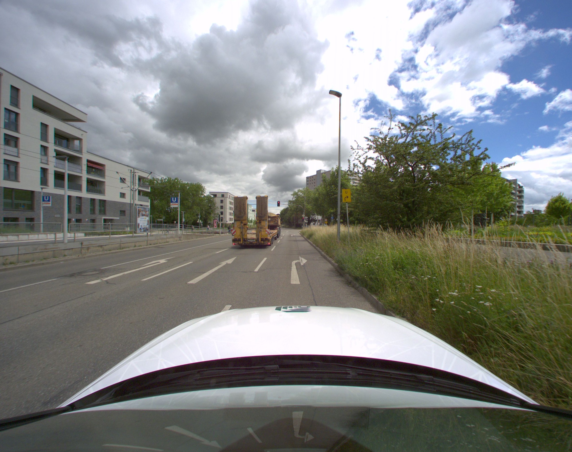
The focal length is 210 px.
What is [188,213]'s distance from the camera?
7191cm

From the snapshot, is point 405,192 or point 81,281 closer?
point 81,281

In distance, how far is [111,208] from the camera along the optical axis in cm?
3867

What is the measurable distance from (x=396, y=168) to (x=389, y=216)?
232 cm

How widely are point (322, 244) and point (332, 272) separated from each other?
502 cm

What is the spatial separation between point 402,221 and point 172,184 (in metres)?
77.9

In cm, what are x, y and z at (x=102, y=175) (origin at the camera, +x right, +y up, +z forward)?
(-3235, 841, 3687)

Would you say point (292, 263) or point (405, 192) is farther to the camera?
point (405, 192)

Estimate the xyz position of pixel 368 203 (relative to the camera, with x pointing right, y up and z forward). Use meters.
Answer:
(4.00, 1.07, 10.85)

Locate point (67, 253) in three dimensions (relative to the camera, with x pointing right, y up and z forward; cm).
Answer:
(-1039, -131, 1000)

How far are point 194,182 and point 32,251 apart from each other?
2817 inches

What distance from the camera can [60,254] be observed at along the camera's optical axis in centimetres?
966

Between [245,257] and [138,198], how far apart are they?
46736mm

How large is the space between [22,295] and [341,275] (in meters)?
7.88

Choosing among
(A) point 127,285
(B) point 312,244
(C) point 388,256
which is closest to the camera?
(C) point 388,256

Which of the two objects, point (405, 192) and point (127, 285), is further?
point (405, 192)

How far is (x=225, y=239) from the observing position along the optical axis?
24.0 m

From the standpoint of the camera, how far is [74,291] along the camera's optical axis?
204 inches

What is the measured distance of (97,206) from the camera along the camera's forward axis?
35.7 metres

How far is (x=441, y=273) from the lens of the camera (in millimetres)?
2850

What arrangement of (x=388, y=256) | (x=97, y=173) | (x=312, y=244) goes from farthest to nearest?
1. (x=97, y=173)
2. (x=312, y=244)
3. (x=388, y=256)

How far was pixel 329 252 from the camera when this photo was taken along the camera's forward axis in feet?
31.8

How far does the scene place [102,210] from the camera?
122 ft
